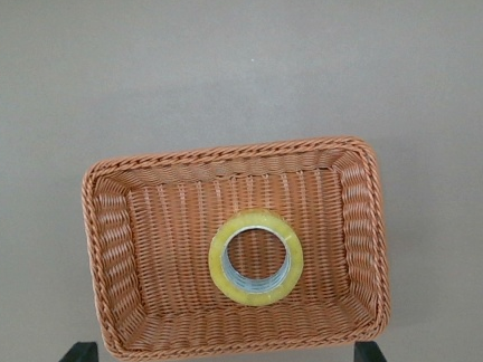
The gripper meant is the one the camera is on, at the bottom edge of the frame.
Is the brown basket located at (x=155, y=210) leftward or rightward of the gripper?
Left.
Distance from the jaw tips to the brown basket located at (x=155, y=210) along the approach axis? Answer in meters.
About 0.40 meters.
